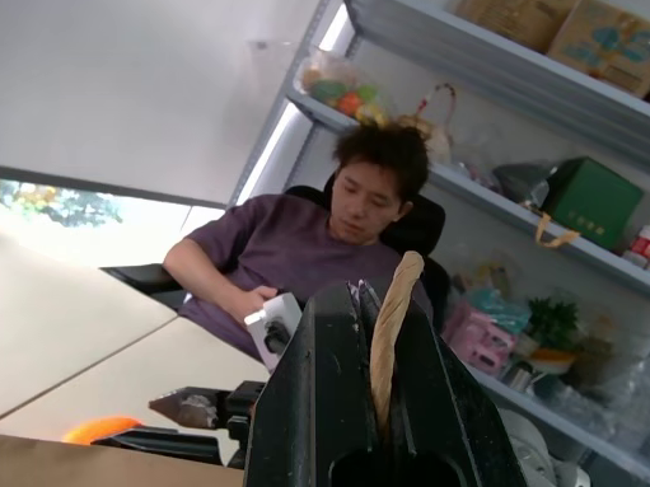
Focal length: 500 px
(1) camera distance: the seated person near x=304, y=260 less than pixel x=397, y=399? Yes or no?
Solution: no
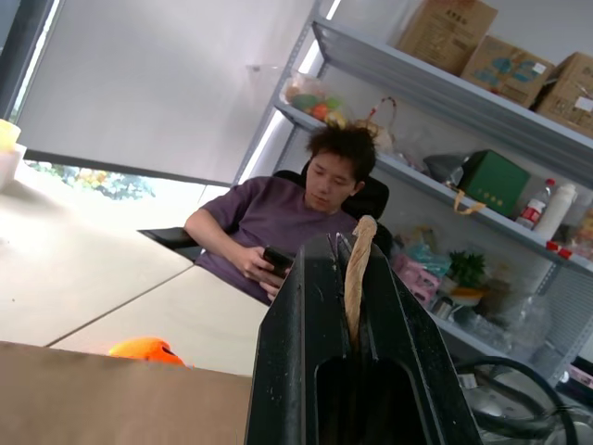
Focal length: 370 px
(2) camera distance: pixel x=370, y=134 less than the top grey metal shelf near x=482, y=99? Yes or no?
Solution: yes
